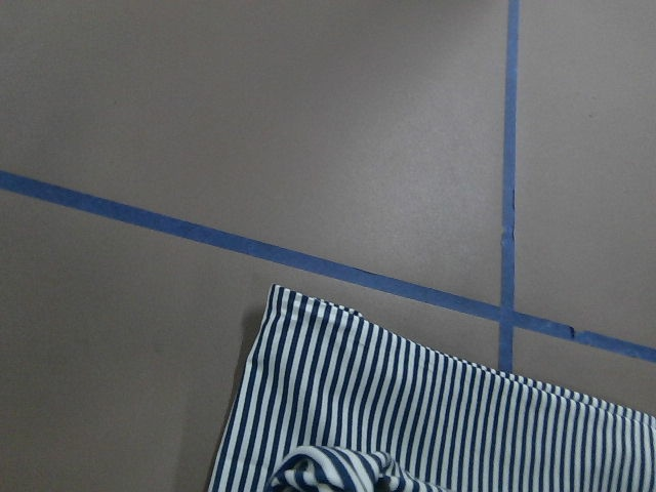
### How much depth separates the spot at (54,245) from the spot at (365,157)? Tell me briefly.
The range offset of the spot at (365,157) beyond the spot at (54,245) is 0.065 metres.

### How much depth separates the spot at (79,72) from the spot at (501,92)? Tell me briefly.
The range offset of the spot at (501,92) beyond the spot at (79,72) is 0.079 metres.

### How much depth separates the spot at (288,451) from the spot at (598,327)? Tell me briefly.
The range offset of the spot at (598,327) beyond the spot at (288,451) is 0.077 metres.

